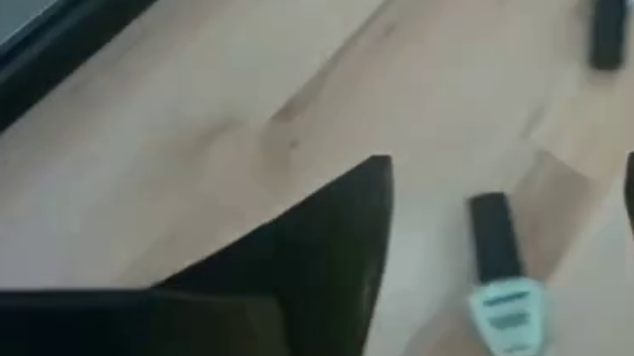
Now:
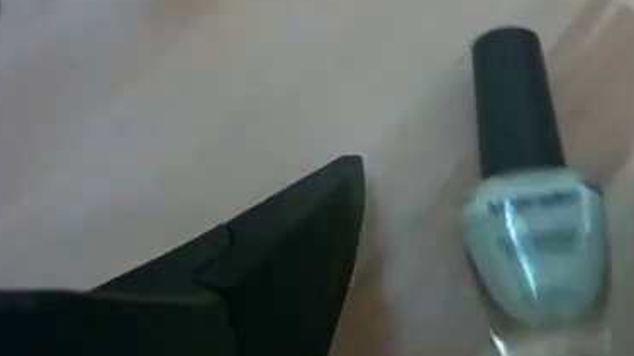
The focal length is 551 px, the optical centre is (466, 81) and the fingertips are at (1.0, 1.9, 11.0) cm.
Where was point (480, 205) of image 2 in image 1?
[477, 299]
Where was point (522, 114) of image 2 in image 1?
[499, 245]
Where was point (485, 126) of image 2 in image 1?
[478, 253]
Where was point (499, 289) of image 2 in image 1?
[492, 348]
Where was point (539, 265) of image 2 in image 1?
[512, 334]
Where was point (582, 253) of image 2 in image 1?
[532, 324]
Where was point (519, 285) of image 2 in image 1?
[500, 343]
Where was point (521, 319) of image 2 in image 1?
out of view
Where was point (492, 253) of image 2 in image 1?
[484, 325]
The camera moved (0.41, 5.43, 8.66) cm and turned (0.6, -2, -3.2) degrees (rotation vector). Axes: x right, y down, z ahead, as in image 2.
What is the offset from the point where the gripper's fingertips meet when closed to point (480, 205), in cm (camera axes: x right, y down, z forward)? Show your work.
Same point in image 1: (477, 299)
Lens distortion: small
Without the rotation = (477, 299) rotated by (-0.6, 2, 3.2) degrees = (484, 307)
Shift in y = 307 − 205 = 102 px
Pixels from centre = 307 − 81 = 226 px
Depth = (focal length × move down − pixels from centre × move ahead) / shift = (551 × 5.43 − 226 × 8.66) / 102 = (2991.93 − 1957.16) / 102 = 1034.77 / 102 = 10.1 cm
Right of the camera = (x − centre x) × depth / focal length = (480 − 466) × 10.1 / 551 = 0.3 cm
Down from the camera = (y − centre y) × depth / focal length = (205 − 81) × 10.1 / 551 = 2.3 cm
From the fingertips = (right, down, depth) − fingertips = (0.3, 2.3, 10.1) − (1.0, 1.9, 11.0) = (-0.7, 0.4, -0.9) cm
Would the fingertips close on that exact spot? yes
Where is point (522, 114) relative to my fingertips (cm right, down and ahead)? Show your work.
Same point in image 1: (499, 245)
Lens distortion: small
Without the rotation = (499, 245) rotated by (-0.6, 2, 3.2) degrees = (509, 254)
Shift in y = 254 − 114 = 140 px
Pixels from centre = 254 − 81 = 173 px
Depth = (focal length × move down − pixels from centre × move ahead) / shift = (551 × 5.43 − 173 × 8.66) / 140 = (2991.93 − 1498.18) / 140 = 1493.75 / 140 = 10.7 cm
Right of the camera = (x − centre x) × depth / focal length = (522 − 466) × 10.7 / 551 = 1.1 cm
Down from the camera = (y − centre y) × depth / focal length = (114 − 81) × 10.7 / 551 = 0.6 cm
From the fingertips = (right, down, depth) − fingertips = (1.1, 0.6, 10.7) − (1.0, 1.9, 11.0) = (0.1, -1.3, -0.3) cm
Would the fingertips close on that exact spot? maybe
